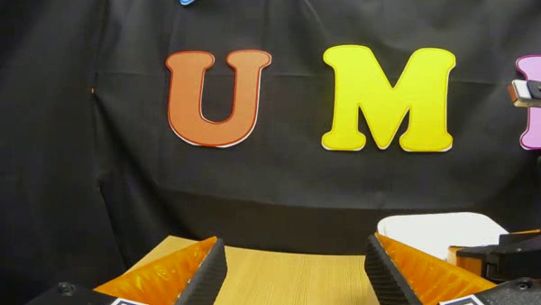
The spot at (306, 245) — depth? Answer in a sentence.
Measured from the camera, the spot at (306, 245) is 0.641 meters away.
The spot at (479, 176) — depth? Answer in a sentence.
Measured from the camera, the spot at (479, 176) is 0.513 meters away.
The spot at (163, 270) — depth? Answer in a sentence.
Measured from the camera, the spot at (163, 270) is 0.112 meters away.
The spot at (453, 269) — depth? Answer in a sentence.
Measured from the camera, the spot at (453, 269) is 0.094 meters away.
The spot at (209, 68) — depth? Answer in a sentence.
Measured from the camera, the spot at (209, 68) is 0.630 meters away.
The spot at (145, 230) — depth? Answer in a sentence.
Measured from the camera, the spot at (145, 230) is 0.763 meters away.
how far away is the spot at (163, 270) from the spot at (479, 176)
Answer in a sentence.
The real-world distance between the spot at (479, 176) and the spot at (163, 270) is approximately 0.648 meters.
